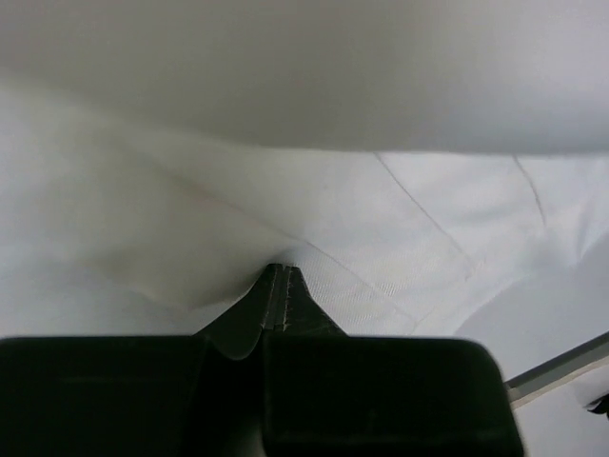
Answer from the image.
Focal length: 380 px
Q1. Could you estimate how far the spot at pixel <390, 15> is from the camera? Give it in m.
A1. 0.111

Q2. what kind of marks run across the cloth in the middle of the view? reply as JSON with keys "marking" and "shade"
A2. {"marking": "thin crease or seam lines", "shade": "grey"}

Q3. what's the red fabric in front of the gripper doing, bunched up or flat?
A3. The fabric in front of the gripper is white, not red, and it's loosely draped with some folds.

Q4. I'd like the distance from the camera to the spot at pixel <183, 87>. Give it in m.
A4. 0.103

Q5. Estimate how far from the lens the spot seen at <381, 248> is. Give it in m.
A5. 0.161

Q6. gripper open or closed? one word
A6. Closed

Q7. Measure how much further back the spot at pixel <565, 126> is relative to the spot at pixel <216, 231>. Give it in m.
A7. 0.027

